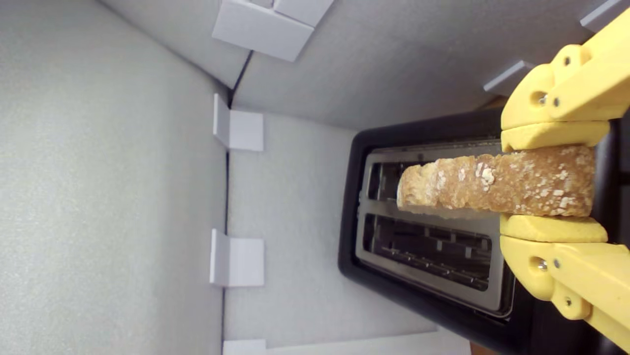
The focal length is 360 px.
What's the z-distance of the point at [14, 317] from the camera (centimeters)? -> 27.3
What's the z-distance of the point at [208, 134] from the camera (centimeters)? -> 57.0
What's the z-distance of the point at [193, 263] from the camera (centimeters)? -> 46.5
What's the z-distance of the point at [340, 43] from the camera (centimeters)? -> 52.2
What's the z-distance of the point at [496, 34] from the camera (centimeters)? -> 51.1
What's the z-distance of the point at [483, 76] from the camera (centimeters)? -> 59.6
